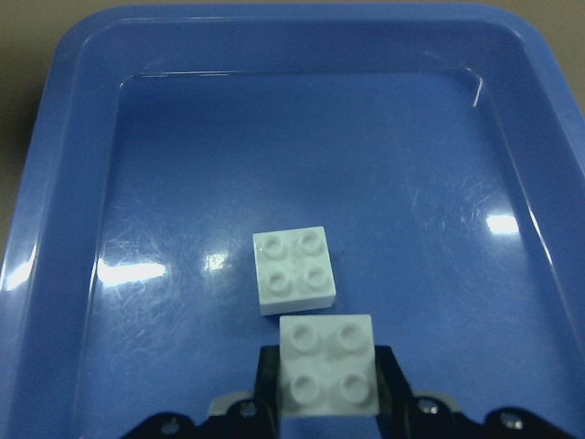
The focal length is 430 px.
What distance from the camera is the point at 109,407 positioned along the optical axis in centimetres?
17.1

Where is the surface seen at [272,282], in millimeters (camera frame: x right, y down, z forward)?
(-9, 26, 176)

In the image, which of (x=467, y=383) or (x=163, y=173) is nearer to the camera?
(x=467, y=383)

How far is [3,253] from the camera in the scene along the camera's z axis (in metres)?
0.197

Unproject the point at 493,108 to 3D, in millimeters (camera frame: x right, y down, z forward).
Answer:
(117, -65, 250)

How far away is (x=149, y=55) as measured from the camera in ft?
0.798

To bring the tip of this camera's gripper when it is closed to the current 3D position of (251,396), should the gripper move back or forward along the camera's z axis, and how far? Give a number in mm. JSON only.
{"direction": "back", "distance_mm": 33}

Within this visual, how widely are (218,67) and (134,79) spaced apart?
0.049 meters

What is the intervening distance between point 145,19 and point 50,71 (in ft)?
0.188

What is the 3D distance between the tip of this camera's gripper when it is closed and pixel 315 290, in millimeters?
33

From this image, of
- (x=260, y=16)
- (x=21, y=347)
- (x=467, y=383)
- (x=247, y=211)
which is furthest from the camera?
(x=260, y=16)

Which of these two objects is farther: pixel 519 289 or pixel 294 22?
pixel 294 22

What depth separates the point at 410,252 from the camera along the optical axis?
0.207m

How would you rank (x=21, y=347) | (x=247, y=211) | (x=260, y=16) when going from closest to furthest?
(x=21, y=347)
(x=247, y=211)
(x=260, y=16)

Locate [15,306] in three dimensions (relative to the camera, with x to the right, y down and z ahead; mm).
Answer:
(-103, 32, 157)

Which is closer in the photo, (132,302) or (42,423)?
(42,423)

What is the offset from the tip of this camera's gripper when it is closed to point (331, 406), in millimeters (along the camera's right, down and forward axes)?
(0, 3, -23)

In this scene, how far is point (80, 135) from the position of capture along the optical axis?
20.6cm

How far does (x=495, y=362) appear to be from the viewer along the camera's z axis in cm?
18.5

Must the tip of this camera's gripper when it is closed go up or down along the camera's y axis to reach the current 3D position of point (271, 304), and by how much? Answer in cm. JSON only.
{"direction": "up", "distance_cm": 2.3}

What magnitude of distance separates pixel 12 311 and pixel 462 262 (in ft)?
0.631

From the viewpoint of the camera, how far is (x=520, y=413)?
10.4 cm

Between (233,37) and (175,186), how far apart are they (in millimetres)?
92

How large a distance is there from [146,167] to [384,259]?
13.0cm

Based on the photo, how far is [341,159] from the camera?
229mm

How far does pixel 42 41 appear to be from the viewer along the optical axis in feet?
0.852

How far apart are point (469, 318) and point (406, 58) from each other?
15.7 cm
